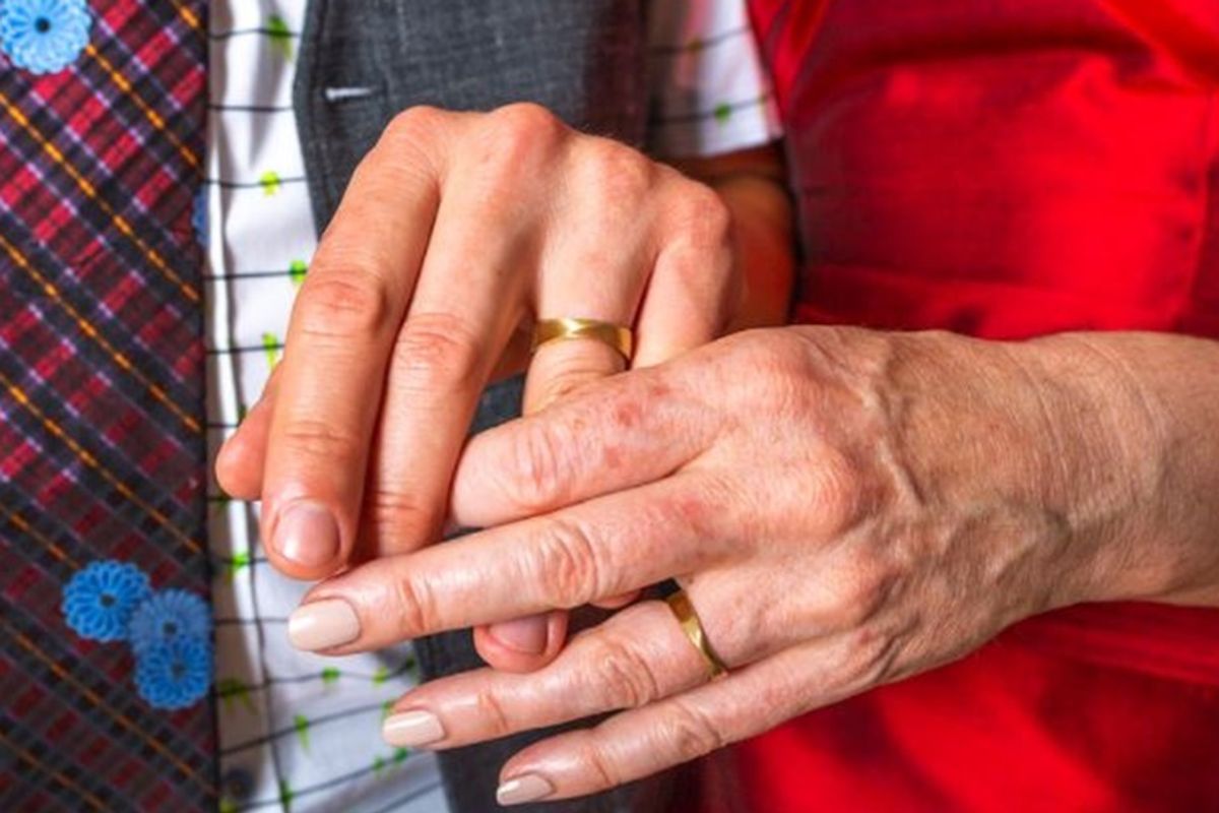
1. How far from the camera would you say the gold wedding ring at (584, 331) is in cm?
50.3 centimeters
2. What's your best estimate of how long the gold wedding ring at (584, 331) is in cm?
2.2 centimeters
